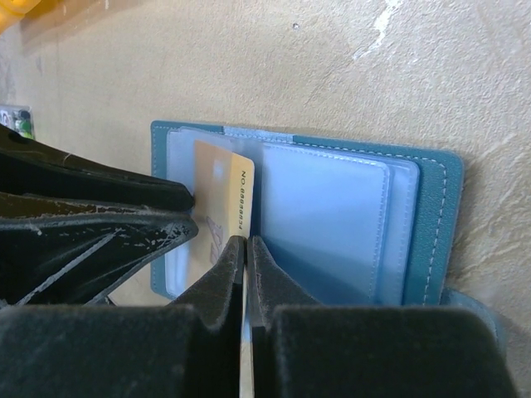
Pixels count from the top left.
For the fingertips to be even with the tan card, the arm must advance 29 mm.
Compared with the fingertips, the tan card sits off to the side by 10 mm to the left.
